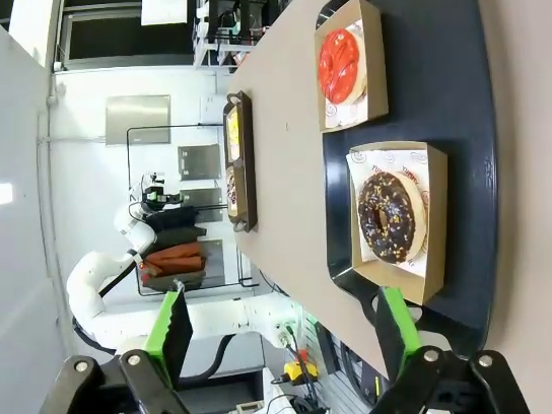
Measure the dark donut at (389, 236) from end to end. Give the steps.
True size ~ 9.2 cm
Opposite edges: (378, 173), (395, 263)
Apparent size = sqrt((395 - 378)**2 + (263 - 173)**2) = 92 px
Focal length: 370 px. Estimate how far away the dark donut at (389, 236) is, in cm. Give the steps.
Depth = focal length * true size / apparent size = 370 * 9.2 / 92 = 37.0 cm
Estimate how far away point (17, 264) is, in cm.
269.3
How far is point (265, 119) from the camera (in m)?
0.84
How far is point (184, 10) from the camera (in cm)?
297.6
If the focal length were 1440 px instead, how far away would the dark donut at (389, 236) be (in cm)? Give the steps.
Depth = focal length * true size / apparent size = 1440 * 9.2 / 92 = 144.0 cm
